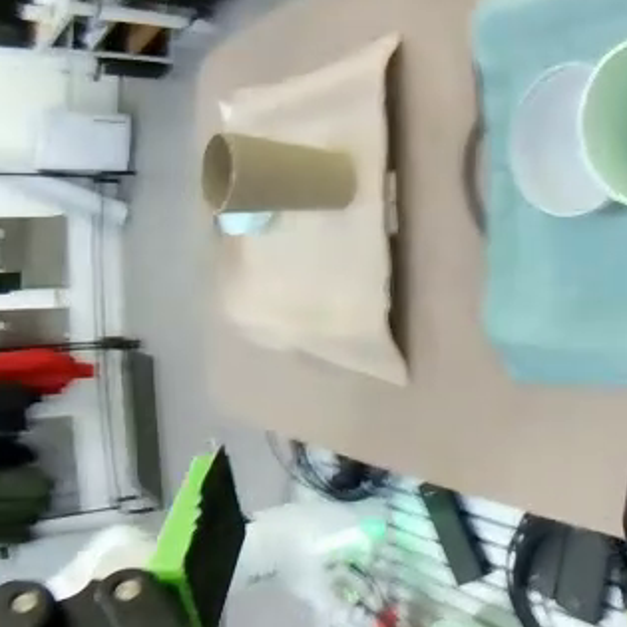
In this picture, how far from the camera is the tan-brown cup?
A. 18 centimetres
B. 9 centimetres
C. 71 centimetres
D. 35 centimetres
C. 71 centimetres
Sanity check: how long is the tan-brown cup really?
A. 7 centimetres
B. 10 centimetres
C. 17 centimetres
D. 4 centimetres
C. 17 centimetres
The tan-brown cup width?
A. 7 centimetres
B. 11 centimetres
A. 7 centimetres
